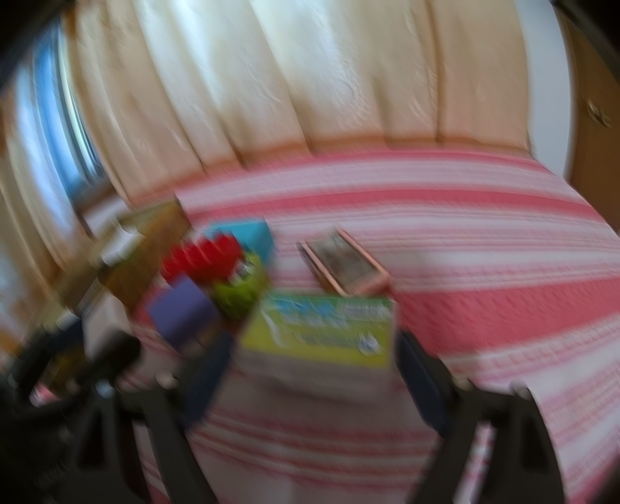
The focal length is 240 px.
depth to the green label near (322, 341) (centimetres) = 10.2
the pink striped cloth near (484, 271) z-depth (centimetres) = 15.4
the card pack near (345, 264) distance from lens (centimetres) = 16.7
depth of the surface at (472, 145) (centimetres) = 36.0
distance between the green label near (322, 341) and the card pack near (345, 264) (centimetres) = 7.6
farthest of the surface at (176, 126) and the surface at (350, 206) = surface at (176, 126)
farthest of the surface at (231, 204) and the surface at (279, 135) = surface at (279, 135)
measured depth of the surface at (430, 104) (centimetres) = 32.8
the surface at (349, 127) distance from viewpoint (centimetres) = 39.3
